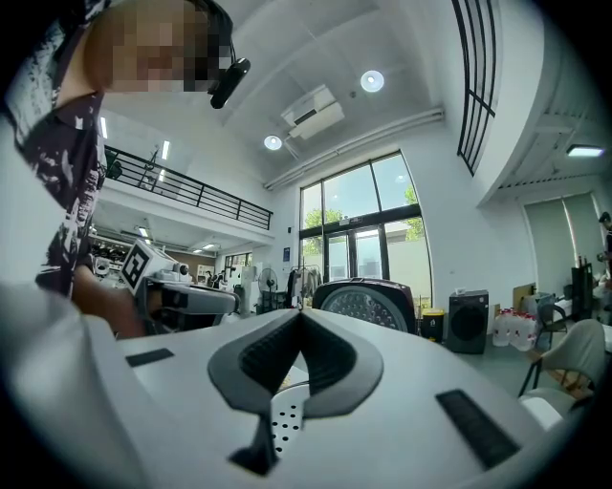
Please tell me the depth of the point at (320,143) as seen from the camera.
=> The camera is separated from the point at (320,143) by 4463mm.
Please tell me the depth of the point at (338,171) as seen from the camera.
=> The camera is separated from the point at (338,171) by 4349mm.
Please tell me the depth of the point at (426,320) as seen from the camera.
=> The camera is separated from the point at (426,320) by 1845mm.
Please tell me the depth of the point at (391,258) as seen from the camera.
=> The camera is separated from the point at (391,258) by 3049mm.
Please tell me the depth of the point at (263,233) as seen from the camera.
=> The camera is separated from the point at (263,233) by 4911mm.
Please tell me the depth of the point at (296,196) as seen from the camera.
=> The camera is separated from the point at (296,196) by 5121mm.
